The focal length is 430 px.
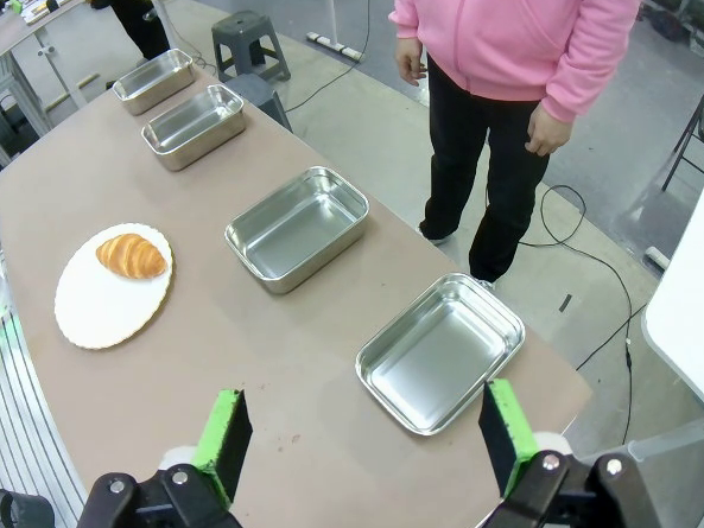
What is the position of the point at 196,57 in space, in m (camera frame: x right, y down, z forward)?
(-1.077, -1.455, 2.626)

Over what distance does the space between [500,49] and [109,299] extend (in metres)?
0.80

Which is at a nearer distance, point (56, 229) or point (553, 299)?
point (56, 229)

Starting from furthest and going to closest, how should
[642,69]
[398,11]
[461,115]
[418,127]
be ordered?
1. [642,69]
2. [418,127]
3. [461,115]
4. [398,11]

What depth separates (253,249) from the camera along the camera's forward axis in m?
0.62

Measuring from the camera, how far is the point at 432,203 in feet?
4.92

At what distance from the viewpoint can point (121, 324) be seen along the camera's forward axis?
555 mm

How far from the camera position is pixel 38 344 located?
0.56 m

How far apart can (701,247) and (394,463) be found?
64.6cm

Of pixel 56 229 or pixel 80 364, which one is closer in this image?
pixel 80 364

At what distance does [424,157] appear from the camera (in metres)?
1.95

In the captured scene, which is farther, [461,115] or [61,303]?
[461,115]

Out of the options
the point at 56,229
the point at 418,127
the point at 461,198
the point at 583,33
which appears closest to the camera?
the point at 583,33

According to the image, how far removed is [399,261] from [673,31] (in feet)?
10.60

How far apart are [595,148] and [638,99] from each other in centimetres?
72.9

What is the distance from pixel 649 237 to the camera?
1605 millimetres

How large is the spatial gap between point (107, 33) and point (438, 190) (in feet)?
11.03

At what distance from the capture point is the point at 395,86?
226.6cm

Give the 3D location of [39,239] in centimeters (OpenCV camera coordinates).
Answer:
(-60.5, -5.4, 67.6)

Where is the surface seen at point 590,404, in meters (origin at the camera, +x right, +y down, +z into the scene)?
(0.840, 0.483, 1.285)

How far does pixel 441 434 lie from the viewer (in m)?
0.47

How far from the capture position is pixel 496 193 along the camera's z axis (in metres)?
1.14

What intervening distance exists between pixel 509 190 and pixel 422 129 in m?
1.07
